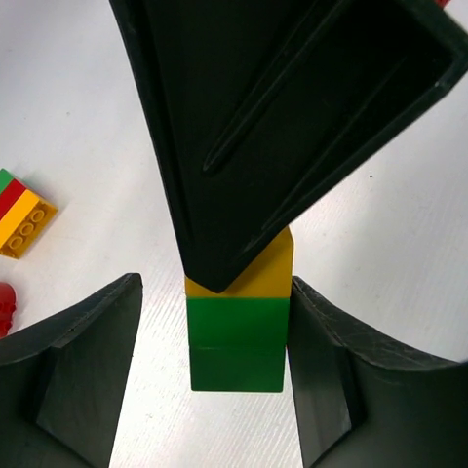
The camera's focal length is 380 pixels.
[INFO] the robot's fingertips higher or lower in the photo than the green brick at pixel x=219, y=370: Higher.
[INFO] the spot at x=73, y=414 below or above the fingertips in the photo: Below.
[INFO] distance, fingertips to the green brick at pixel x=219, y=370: 35 millimetres.
